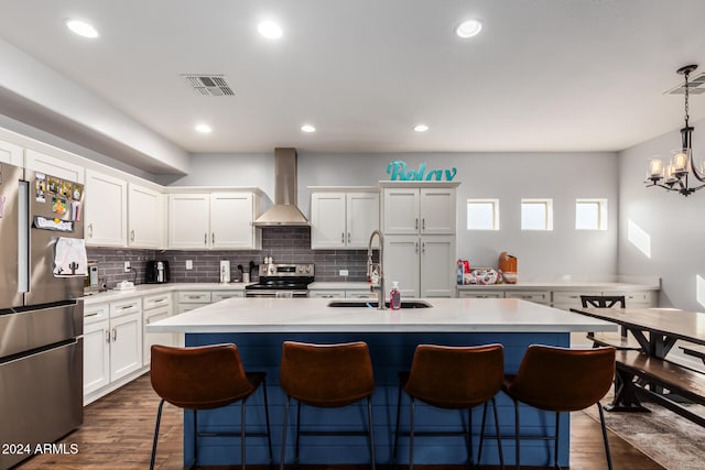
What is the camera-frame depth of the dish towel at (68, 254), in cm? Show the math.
Opposite edges: (70, 237), (70, 277)
Physical size parallel to the image plane ≈ 28.9 cm
Size in the image = 277 - 237 = 40 px
Focal length ≈ 370 px
Depth = focal length · physical size / size in the image = 370 · 28.9 / 40 = 267.3 cm
